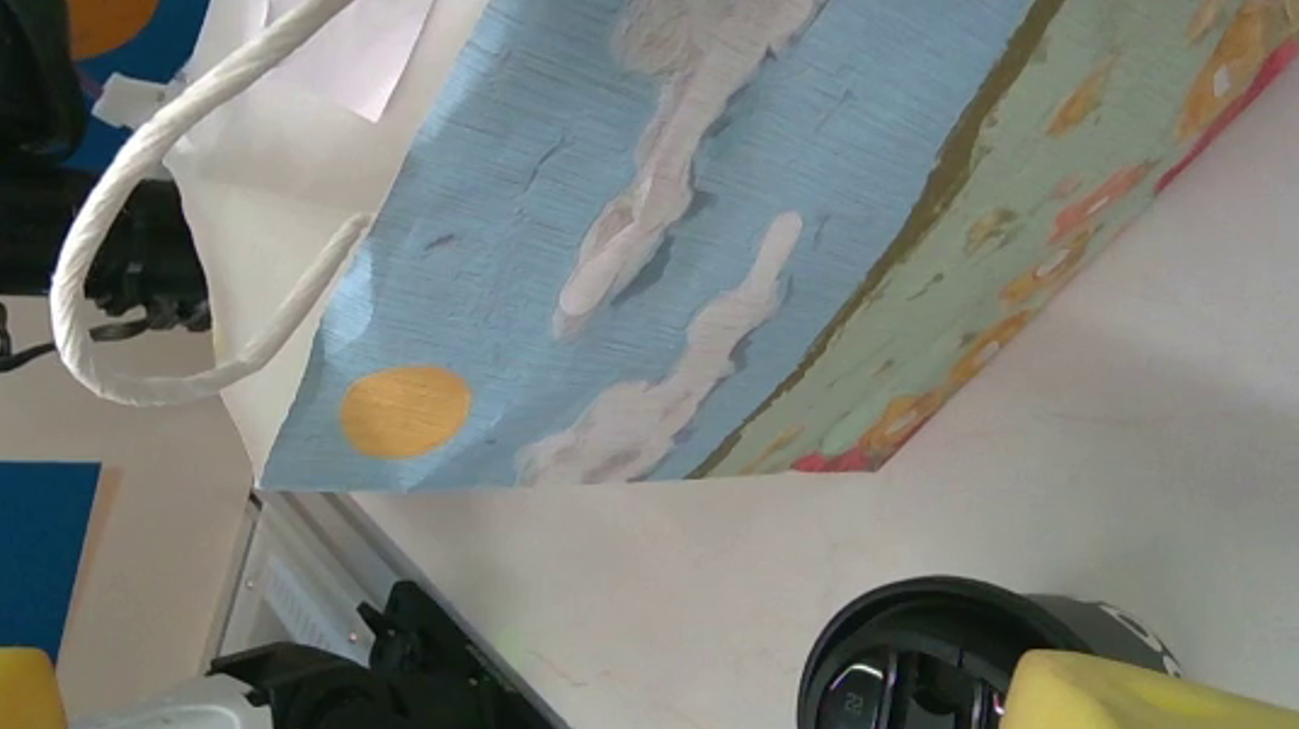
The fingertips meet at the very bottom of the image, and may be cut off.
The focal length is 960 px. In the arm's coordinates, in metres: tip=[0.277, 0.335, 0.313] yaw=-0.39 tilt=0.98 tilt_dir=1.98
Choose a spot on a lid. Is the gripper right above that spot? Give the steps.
Lid: pixel (907, 674)
Going straight down, the gripper lands at: (1233, 567)
Gap right in the image: about -0.047 m
Gap up in the image: about -0.025 m
Image right, in the arm's axes = (cos(yaw), sin(yaw)) = (cos(-0.39), sin(-0.39)) = (0.925, -0.380)
Image up, in the arm's axes = (-sin(yaw), cos(yaw)) = (0.380, 0.925)
Move = gap right * image right + gap up * image up = -0.047 * (0.925, -0.380) + (-0.025) * (0.380, 0.925) = (-0.053, -0.005) m
Goal = tip + move = (0.277, 0.335) + (-0.053, -0.005) = (0.224, 0.330) m
Distance to move = sqrt((-0.053)^2 + (-0.005)^2) = 0.053 m
Lined up (within 0.02 m)? 0.053 >= 0.02, so no
